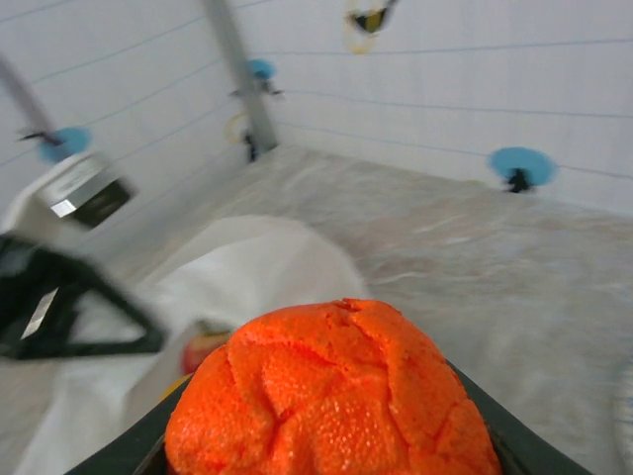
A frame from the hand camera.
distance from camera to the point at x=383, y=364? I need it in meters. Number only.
0.073
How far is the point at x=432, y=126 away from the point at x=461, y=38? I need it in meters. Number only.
0.138
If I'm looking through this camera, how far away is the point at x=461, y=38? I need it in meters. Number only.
0.491
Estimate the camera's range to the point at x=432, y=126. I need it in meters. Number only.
0.602
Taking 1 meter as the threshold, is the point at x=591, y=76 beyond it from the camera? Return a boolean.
False
